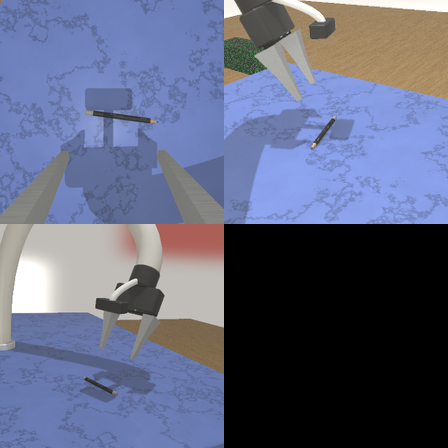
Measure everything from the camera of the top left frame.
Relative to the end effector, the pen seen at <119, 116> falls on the right.
